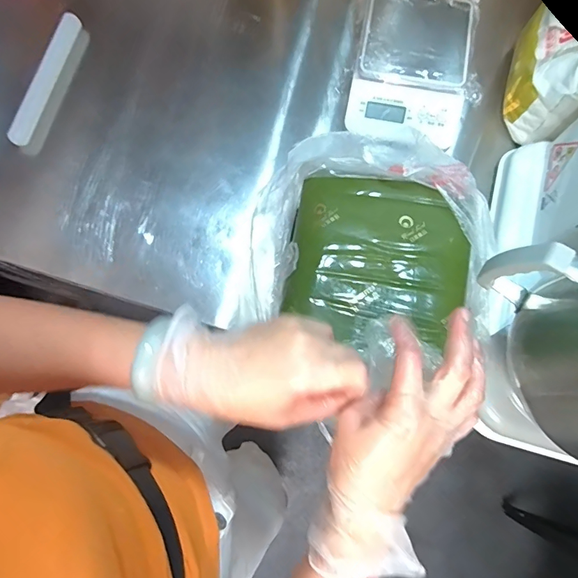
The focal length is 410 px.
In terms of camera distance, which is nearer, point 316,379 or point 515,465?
point 316,379

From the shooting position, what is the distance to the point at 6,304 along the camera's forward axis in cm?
30.4

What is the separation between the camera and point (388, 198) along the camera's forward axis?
1.458 ft

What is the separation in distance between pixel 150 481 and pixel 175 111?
1.715 ft

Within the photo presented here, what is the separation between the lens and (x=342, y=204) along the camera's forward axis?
17.43 inches

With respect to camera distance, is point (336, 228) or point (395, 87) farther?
point (395, 87)

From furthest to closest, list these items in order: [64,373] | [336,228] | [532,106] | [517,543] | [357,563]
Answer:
1. [517,543]
2. [532,106]
3. [336,228]
4. [64,373]
5. [357,563]

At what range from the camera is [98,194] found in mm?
594

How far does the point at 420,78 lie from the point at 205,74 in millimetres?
324

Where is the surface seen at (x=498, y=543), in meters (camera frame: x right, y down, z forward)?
(0.625, 0.761, 1.240)

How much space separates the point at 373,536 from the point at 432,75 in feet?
1.886

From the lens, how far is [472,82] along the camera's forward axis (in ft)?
1.874

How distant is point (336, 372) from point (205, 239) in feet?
1.207

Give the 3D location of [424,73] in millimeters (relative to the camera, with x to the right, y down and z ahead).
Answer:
(189, -302, 582)

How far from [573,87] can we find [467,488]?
3.950 ft

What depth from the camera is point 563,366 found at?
0.368 m

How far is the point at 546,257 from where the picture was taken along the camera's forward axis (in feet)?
1.075

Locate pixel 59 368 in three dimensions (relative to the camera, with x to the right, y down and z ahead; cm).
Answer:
(-16.0, 5.5, 28.7)

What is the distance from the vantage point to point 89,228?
0.586 meters

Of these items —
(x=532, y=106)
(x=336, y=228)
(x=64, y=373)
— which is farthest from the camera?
(x=532, y=106)

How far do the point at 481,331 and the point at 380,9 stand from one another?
0.482m

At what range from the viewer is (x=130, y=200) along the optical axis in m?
0.593

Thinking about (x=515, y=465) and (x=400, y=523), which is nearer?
(x=400, y=523)
